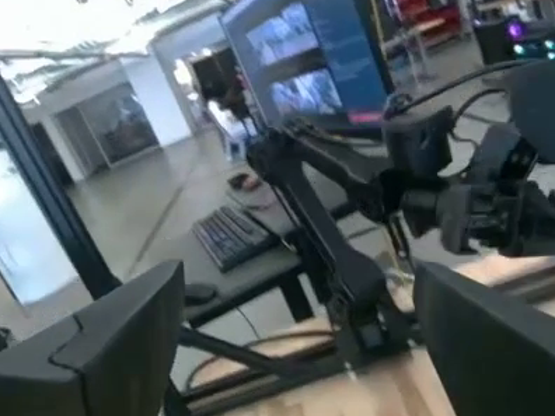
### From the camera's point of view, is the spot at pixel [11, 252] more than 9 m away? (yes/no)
no

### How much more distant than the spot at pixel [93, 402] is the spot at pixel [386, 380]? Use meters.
around 0.650 m

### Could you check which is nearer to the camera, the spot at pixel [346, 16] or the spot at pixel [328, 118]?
the spot at pixel [346, 16]

